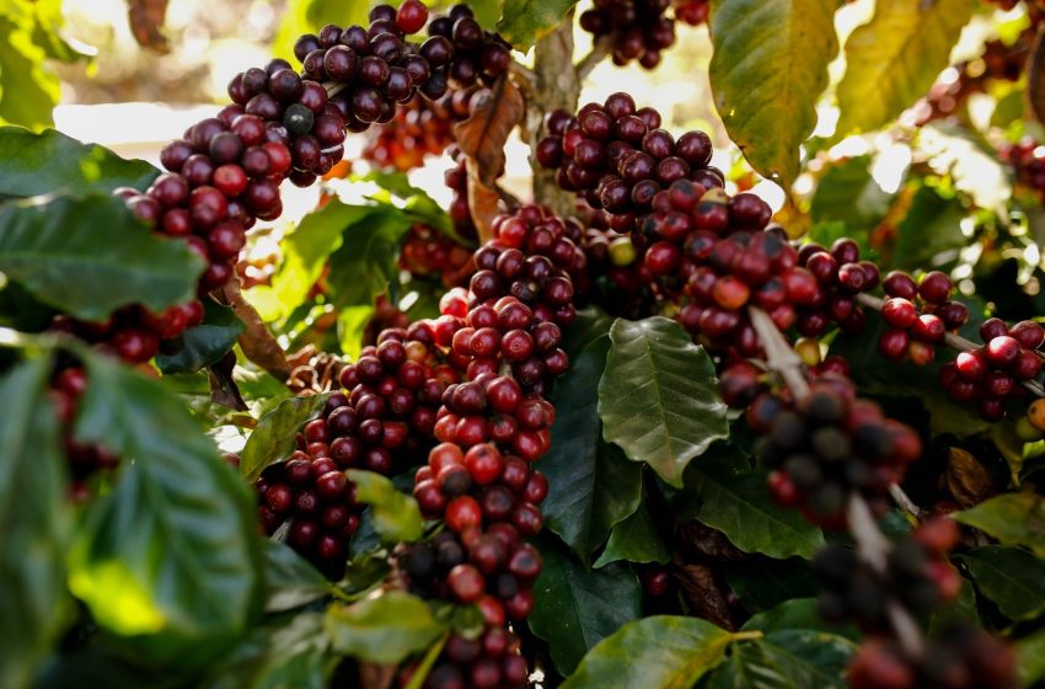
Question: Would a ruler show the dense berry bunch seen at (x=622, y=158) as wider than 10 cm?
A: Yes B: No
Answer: B: No

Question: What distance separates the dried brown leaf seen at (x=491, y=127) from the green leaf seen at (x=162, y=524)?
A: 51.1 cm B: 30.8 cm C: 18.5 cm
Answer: B: 30.8 cm

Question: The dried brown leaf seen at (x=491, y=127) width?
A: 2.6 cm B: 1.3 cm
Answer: A: 2.6 cm

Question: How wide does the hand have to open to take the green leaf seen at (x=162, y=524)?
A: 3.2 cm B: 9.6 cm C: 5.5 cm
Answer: C: 5.5 cm

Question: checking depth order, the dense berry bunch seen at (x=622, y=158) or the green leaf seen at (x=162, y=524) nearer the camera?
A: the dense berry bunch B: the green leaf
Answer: B: the green leaf

